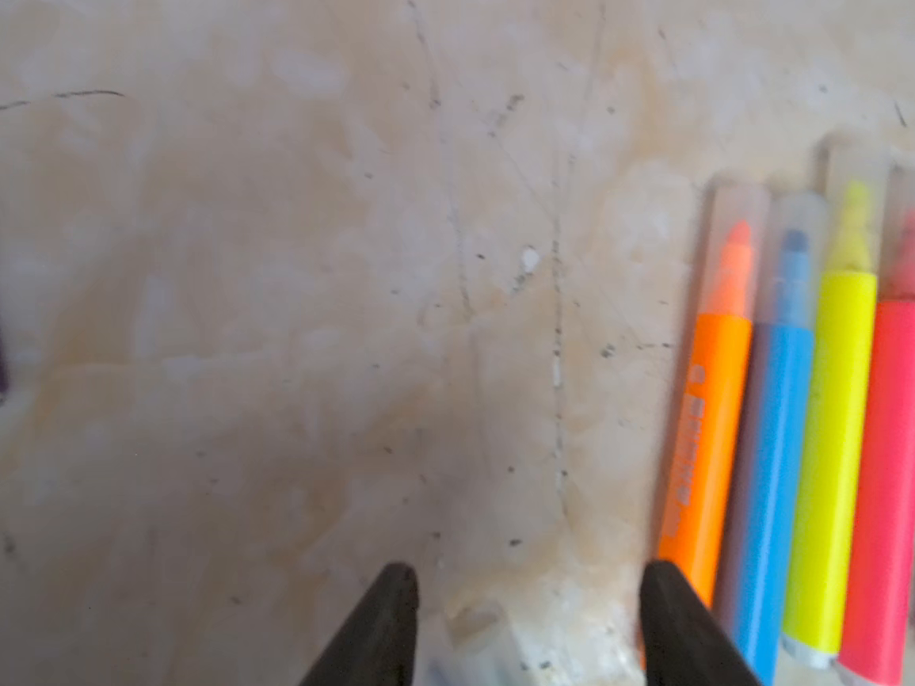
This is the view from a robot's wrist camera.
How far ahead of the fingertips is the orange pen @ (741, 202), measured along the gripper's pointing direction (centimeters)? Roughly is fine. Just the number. 9
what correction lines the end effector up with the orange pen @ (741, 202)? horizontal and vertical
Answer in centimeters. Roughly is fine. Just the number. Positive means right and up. 6, 4
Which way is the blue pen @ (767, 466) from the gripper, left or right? right
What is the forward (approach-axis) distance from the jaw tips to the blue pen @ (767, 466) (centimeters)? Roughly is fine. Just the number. 5
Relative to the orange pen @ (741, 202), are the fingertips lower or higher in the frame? lower
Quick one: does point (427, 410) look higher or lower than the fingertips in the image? higher
